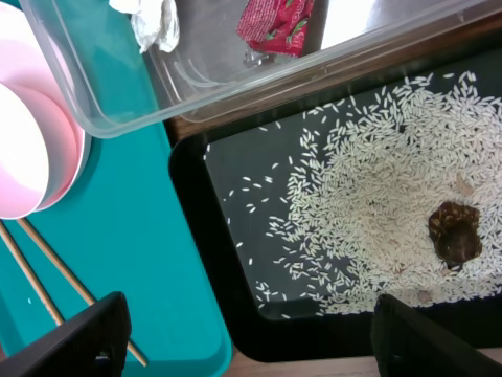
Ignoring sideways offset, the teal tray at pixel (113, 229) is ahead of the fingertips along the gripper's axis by 208 mm.
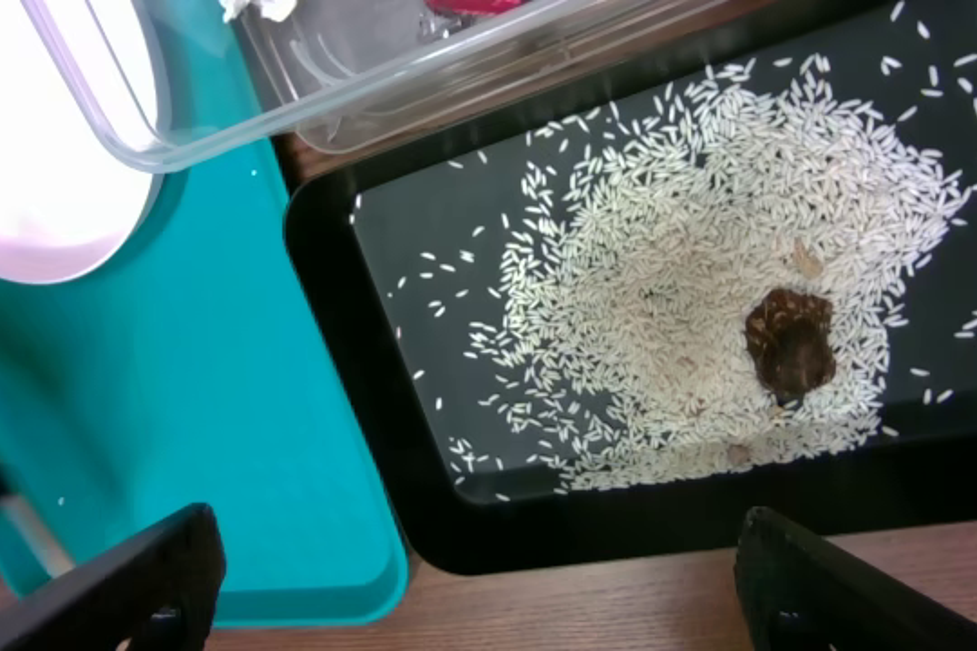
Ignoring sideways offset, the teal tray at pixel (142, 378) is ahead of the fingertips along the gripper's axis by 212 mm.
